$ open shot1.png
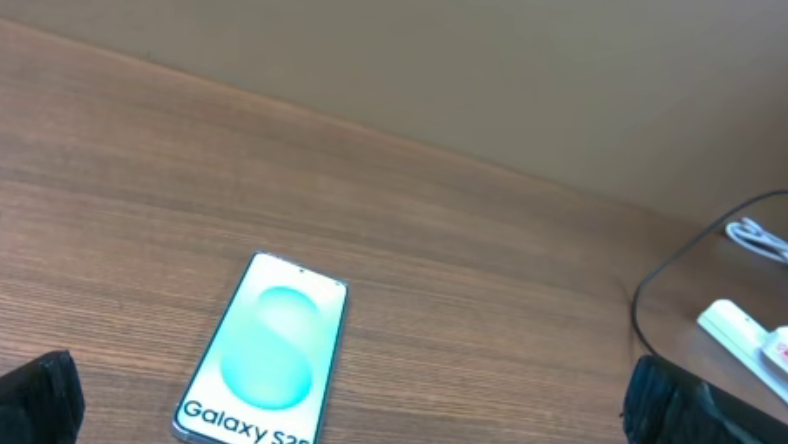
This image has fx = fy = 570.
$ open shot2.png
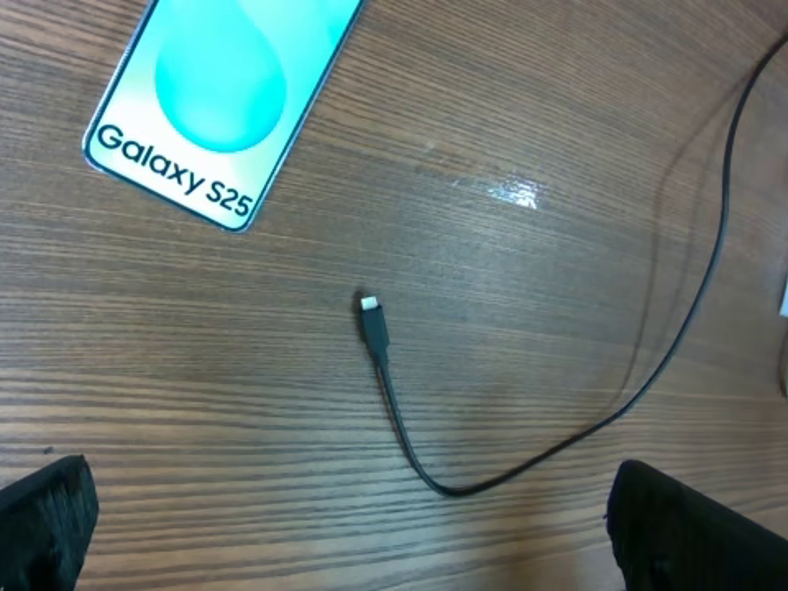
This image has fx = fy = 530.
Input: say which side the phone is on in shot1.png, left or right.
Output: left
